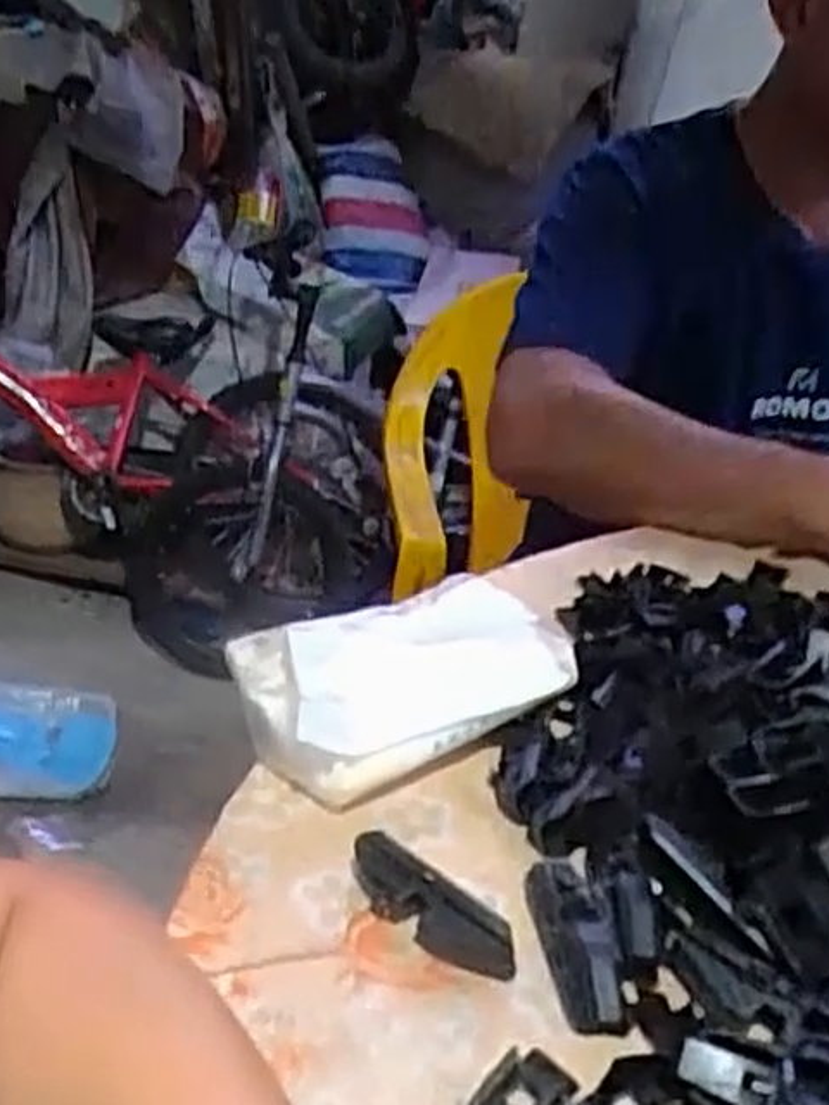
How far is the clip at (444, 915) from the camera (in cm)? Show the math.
Endpoints: (353, 854), (515, 971)
Actual size ~ 7.3 cm
Size in pixels = sqrt((515 - 353)**2 + (971 - 854)**2) = 200 px
Focal length ~ 1130 px
Depth = focal length * actual size / size in pixels = 1130 * 7.3 / 200 = 41.2 cm
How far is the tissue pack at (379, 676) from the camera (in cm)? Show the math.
Endpoints: (251, 738), (569, 639)
Actual size ~ 14.8 cm
Size in pixels = sqrt((569 - 251)**2 + (738 - 639)**2) = 333 px
Depth = focal length * actual size / size in pixels = 1130 * 14.8 / 333 = 50.2 cm
